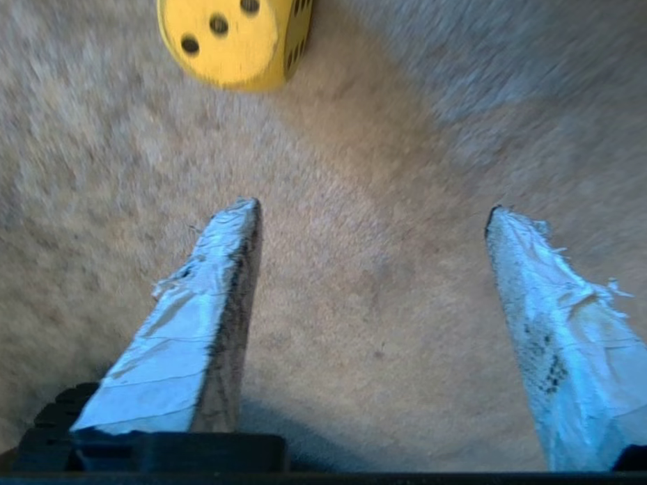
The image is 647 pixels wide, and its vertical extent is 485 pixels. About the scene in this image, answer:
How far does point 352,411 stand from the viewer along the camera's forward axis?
39.7 cm

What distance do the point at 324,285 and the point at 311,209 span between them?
0.063m

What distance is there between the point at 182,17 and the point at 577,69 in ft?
0.556

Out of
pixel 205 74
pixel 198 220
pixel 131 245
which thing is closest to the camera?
pixel 205 74

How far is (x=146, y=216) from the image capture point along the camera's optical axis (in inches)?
11.84

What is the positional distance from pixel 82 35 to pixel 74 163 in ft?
0.273

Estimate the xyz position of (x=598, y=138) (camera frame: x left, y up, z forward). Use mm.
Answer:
(-135, 51, 213)

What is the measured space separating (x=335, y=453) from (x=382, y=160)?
1.101 ft

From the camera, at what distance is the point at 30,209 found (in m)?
0.317

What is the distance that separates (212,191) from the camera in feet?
0.910

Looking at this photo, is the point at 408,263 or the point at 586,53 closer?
the point at 586,53

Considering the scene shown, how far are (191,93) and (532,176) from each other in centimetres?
18.6

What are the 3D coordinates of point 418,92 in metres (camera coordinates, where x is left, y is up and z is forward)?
(-0.046, 0.073, 0.217)

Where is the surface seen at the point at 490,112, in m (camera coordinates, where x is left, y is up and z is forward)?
(-0.082, 0.064, 0.216)

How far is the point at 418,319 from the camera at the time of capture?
31.1 centimetres

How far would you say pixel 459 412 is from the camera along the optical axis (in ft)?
1.218

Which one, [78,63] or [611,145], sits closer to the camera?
[611,145]

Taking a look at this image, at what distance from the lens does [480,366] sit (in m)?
0.329

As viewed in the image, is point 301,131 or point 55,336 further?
point 55,336

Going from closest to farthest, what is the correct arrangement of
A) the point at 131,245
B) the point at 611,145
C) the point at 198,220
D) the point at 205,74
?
1. the point at 205,74
2. the point at 611,145
3. the point at 198,220
4. the point at 131,245

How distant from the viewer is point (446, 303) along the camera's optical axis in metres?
0.297

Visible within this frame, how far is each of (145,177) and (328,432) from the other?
0.292m

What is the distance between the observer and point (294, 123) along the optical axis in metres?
0.240
